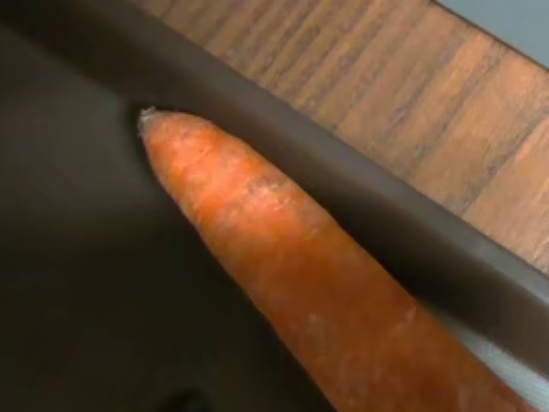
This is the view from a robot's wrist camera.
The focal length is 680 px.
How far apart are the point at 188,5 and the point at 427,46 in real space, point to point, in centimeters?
It comes to 5.1cm.
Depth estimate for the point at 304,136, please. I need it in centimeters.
Looks like 12.3cm.
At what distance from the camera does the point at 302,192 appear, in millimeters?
It's 122mm away.
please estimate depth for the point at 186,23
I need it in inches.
Maybe 5.7in.
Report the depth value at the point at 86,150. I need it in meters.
Estimated at 0.142m.
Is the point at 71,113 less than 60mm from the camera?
No
